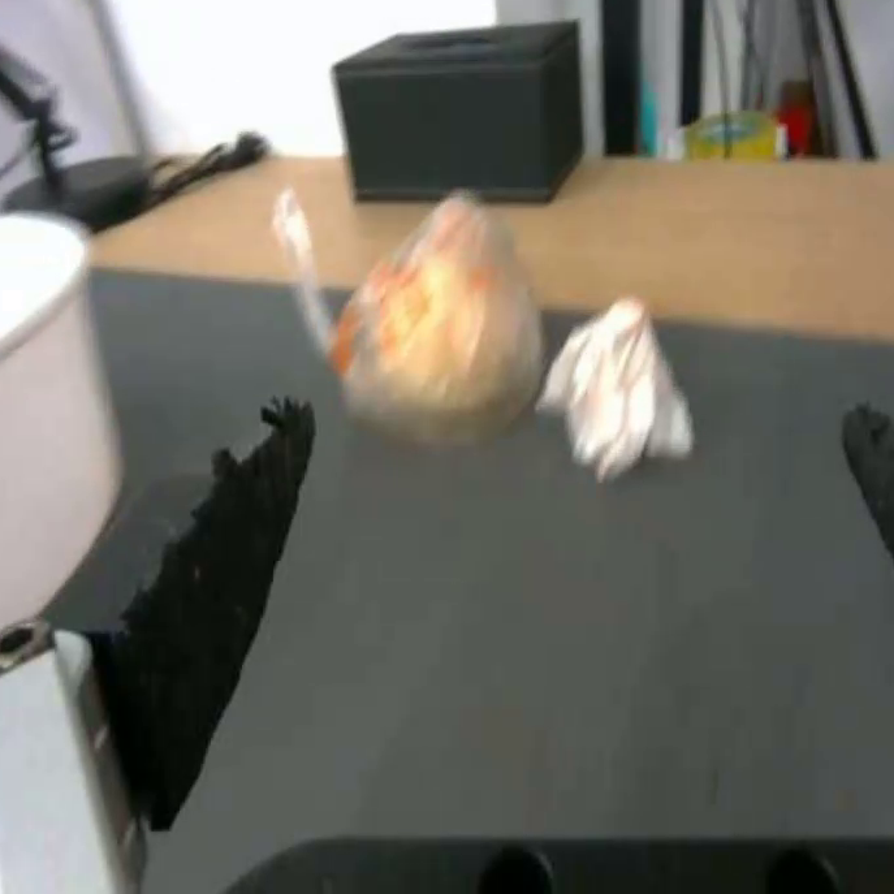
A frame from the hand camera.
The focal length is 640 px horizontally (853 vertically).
<question>From this photo, how wide is the white tissue near x=612, y=384 in m? Roughly is fine.</question>
<answer>0.05 m.</answer>
<question>Which is the closer of the two, the white tissue near x=612, y=384 or the box near x=473, y=108?</question>
<answer>The white tissue.</answer>
